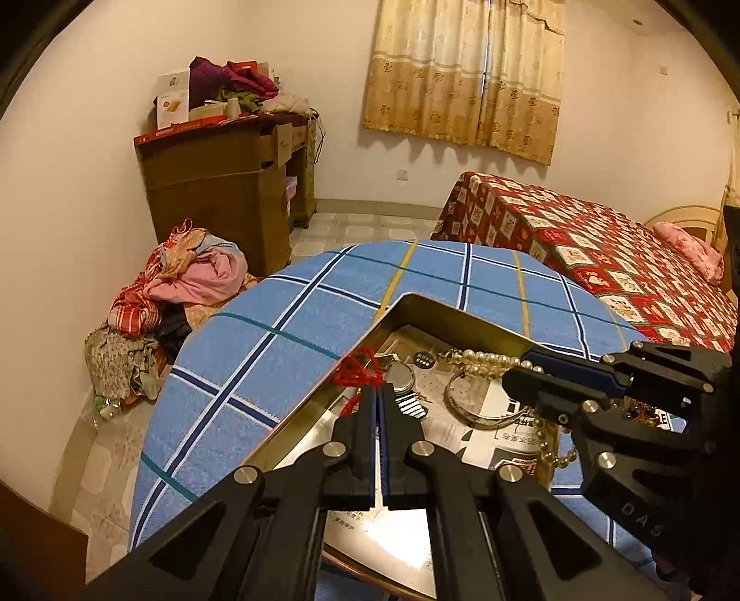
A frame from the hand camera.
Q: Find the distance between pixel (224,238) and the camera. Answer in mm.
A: Close to 1038mm.
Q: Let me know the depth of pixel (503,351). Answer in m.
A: Somewhere near 0.219m.
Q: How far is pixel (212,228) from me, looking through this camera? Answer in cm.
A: 100.0cm or so.
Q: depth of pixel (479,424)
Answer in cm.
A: Depth: 19.2cm.
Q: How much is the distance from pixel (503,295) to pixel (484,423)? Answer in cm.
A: About 18.4cm.
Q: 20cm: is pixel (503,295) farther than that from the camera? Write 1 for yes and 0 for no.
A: 1
